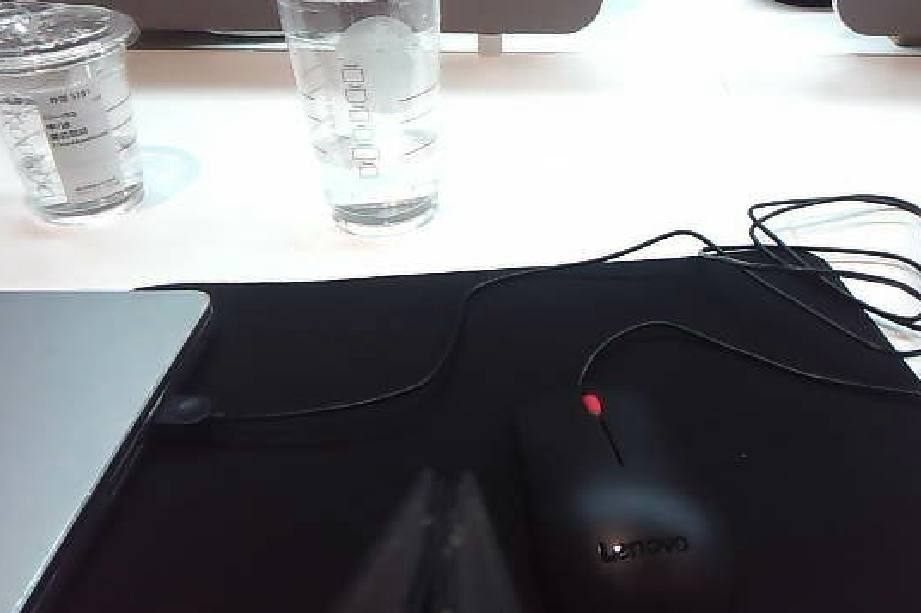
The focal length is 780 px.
> tcp to the black mouse @ <626, 505> along the approach axis, how far
Give it in millimeters. Answer in a sentence.
The forward offset of the black mouse @ <626, 505> from the gripper's fingertips along the gripper's axis is 97 mm.
> Which side of the fingers is the black mouse @ <626, 505> on, and how far over? Give it in millimeters. Answer in a sentence.
In the left-right direction, the black mouse @ <626, 505> is displaced from the claw by 39 mm right.
